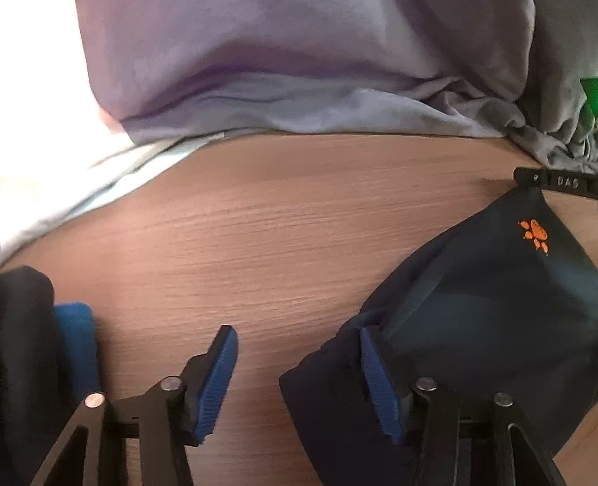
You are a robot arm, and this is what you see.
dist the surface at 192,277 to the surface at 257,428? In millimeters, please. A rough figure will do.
About 113 mm.
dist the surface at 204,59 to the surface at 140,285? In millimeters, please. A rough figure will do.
About 188 mm.
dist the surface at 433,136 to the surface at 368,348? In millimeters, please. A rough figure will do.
About 280 mm.
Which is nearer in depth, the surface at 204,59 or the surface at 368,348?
The surface at 368,348, I think.
